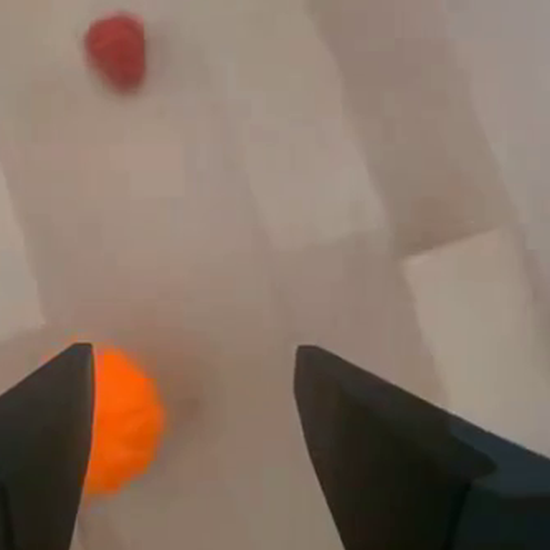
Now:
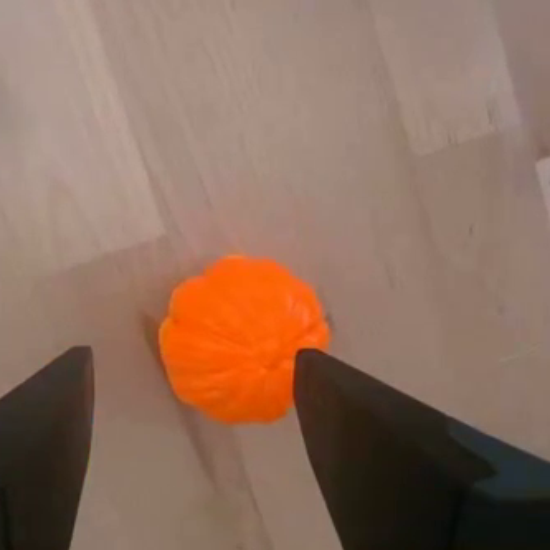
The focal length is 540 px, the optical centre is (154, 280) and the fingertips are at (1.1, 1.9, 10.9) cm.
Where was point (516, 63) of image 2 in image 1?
[378, 170]
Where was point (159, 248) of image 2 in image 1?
[41, 335]
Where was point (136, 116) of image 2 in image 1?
[27, 229]
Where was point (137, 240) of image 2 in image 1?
[25, 328]
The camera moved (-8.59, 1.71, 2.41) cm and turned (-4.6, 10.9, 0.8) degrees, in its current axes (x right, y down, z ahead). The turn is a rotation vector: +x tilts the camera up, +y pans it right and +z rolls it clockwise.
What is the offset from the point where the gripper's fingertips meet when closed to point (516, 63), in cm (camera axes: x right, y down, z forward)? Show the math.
Same point in image 1: (378, 170)
Lens distortion: small
Without the rotation = (378, 170) rotated by (4.6, -10.9, -0.8) degrees = (266, 129)
Disparity in x = 266 − 516 = -250 px
Pixels from centre = 266 − 154 = 112 px
Depth = (focal length × move right − pixels from centre × move ahead) / disparity = (540 × (-8.59) − 112 × 2.41) / (-250) = (-4638.6 − 269.92) / (-250) = -4908.52 / (-250) = 19.6 cm
Right of the camera ≈ 13.3 cm
Down from the camera ≈ -8.0 cm
From the fingertips = (right, down, depth) − fingertips = (13.3, -8.0, 19.6) − (1.1, 1.9, 10.9) = (12.2, -9.9, 8.7) cm
Is that point where the fingertips would close? no
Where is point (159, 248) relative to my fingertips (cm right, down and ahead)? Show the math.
Same point in image 1: (41, 335)
Lens distortion: small
Without the rotation = (41, 335) rotated by (4.6, -10.9, -0.8) degrees = (-71, 296)
Disparity in x = -71 − 159 = -230 px
Pixels from centre = -71 − 154 = -225 px
Depth = (focal length × move right − pixels from centre × move ahead) / disparity = (540 × (-8.59) − (-225) × 2.41) / (-230) = (-4638.6 − (-542.25)) / (-230) = -4096.35 / (-230) = 17.8 cm
Right of the camera = (x − centre x) × depth / focal length = (159 − 154) × 17.8 / 540 = 0.2 cm
Down from the camera = (y − centre y) × depth / focal length = (248 − 280) × 17.8 / 540 = -1.1 cm
From the fingertips = (right, down, depth) − fingertips = (0.2, -1.1, 17.8) − (1.1, 1.9, 10.9) = (-0.9, -3.0, 6.9) cm
Is that point where the fingertips would close? no
